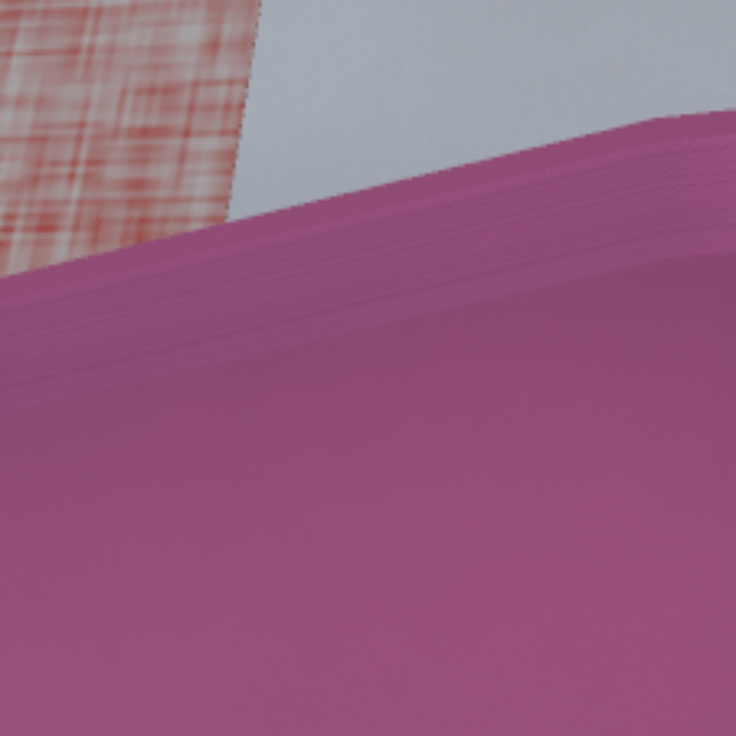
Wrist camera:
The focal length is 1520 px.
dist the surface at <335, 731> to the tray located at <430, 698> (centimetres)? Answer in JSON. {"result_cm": 1.2}
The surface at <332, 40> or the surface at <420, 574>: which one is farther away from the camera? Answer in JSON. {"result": "surface at <332, 40>"}
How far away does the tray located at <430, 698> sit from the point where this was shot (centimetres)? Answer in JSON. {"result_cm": 17.3}
